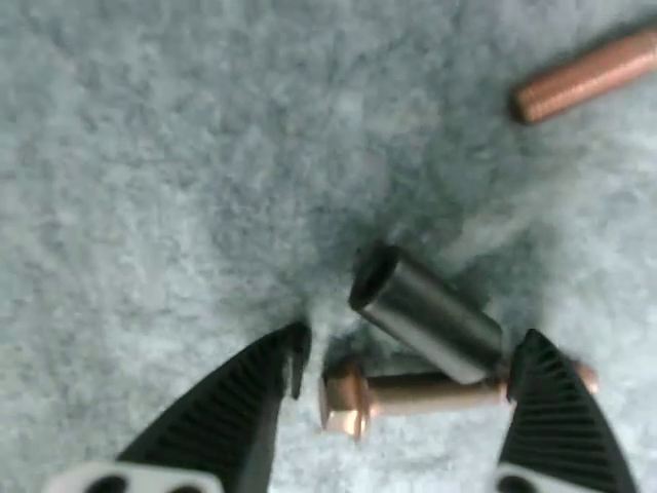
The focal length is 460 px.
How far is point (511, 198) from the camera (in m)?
0.100
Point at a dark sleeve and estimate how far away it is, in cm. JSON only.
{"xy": [426, 308], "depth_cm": 9.7}
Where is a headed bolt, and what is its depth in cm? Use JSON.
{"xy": [395, 392], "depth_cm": 10.9}
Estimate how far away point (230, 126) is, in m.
0.086
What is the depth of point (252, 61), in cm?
8.3
